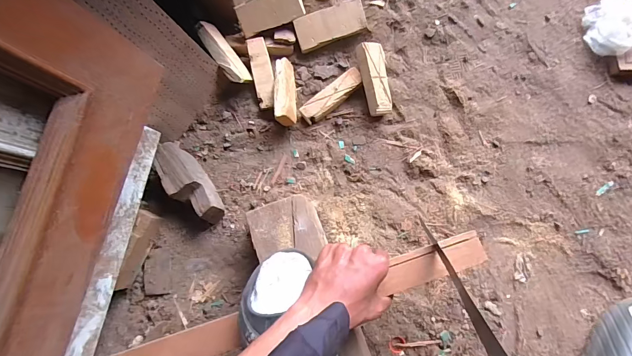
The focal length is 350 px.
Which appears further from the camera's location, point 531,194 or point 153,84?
point 531,194

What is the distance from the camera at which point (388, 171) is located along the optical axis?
2.033ft

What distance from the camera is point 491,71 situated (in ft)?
2.063

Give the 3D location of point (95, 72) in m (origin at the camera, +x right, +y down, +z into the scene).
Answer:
(-0.258, -0.123, 0.409)

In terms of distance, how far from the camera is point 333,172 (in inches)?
24.42

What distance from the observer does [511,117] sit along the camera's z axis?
24.38 inches

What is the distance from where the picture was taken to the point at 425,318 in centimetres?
57.8

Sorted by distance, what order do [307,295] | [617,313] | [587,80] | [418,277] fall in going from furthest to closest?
[587,80]
[617,313]
[418,277]
[307,295]

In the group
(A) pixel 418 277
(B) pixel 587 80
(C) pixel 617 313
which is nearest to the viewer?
(A) pixel 418 277

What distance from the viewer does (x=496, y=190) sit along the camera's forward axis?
0.607m

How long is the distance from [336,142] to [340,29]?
7.90 inches

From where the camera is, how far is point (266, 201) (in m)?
0.617

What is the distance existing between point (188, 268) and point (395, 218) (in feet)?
1.219

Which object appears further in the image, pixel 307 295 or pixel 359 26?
pixel 359 26

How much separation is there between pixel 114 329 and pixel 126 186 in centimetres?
26.6

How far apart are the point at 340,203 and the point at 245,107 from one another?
0.793 ft

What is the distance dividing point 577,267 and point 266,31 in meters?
0.667

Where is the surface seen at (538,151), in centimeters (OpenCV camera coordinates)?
(38.7, -4.6, 60.6)

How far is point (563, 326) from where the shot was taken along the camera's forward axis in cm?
57.0

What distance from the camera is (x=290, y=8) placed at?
0.615 metres

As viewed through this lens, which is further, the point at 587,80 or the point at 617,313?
the point at 587,80

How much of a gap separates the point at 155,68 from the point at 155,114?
118 millimetres

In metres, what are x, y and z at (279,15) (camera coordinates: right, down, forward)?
(-0.064, -0.286, 0.615)
